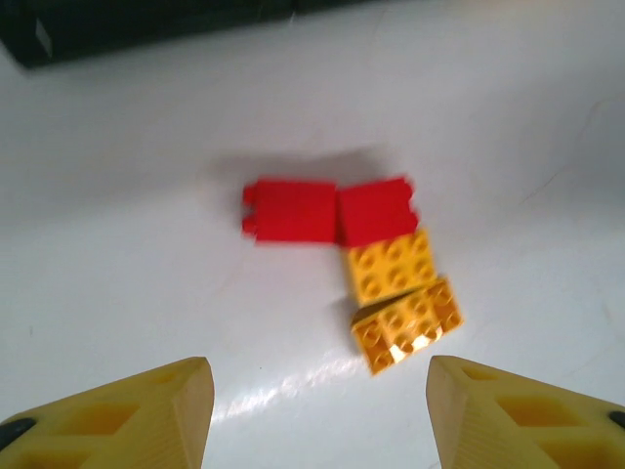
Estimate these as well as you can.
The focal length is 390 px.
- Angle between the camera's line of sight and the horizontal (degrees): 76 degrees
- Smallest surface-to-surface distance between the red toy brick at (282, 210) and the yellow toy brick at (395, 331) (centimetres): 4.8 centimetres
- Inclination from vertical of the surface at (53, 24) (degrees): 45 degrees
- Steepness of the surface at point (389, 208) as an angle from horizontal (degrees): 1 degree
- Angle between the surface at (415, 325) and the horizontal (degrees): 0 degrees
